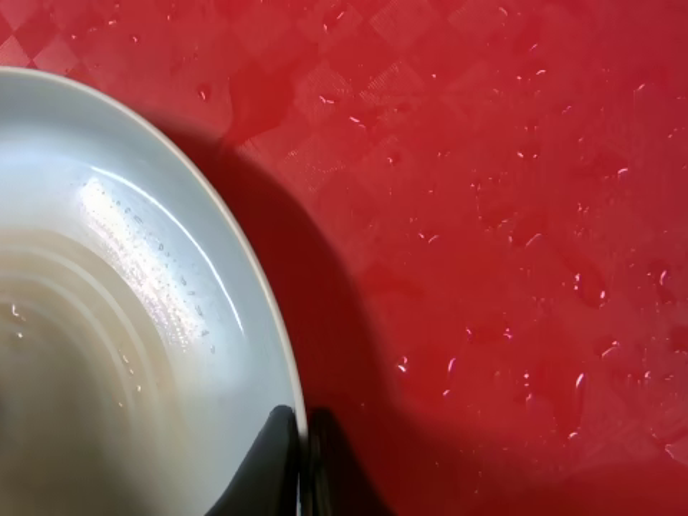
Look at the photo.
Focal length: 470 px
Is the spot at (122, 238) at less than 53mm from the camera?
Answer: nope
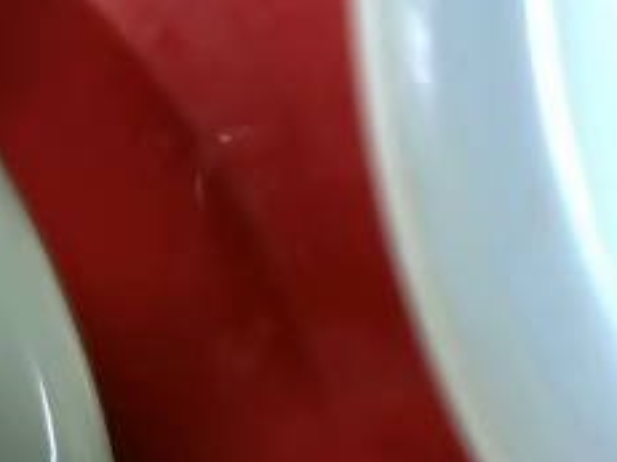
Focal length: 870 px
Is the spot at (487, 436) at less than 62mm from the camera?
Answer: nope
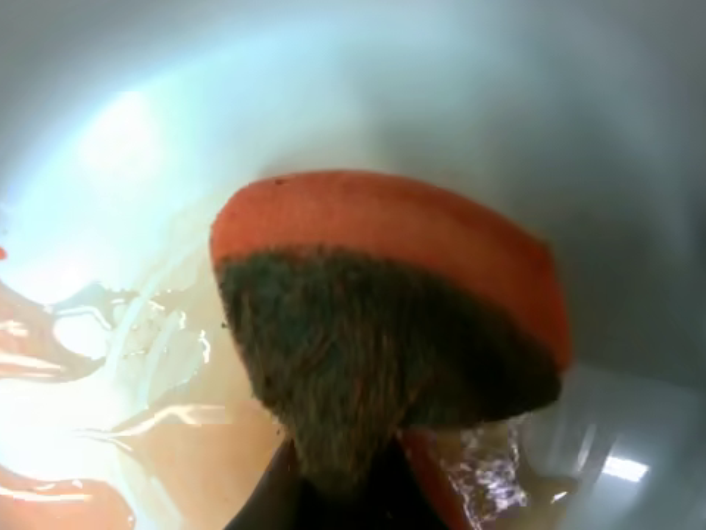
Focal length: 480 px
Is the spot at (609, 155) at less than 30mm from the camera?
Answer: nope
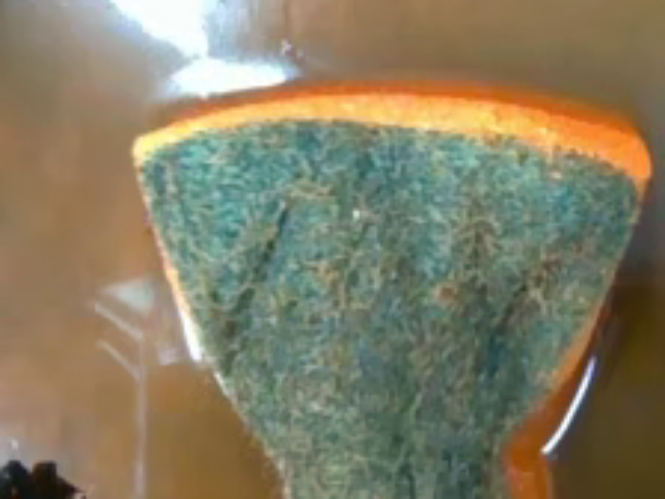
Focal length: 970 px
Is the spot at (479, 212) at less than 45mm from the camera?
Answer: nope
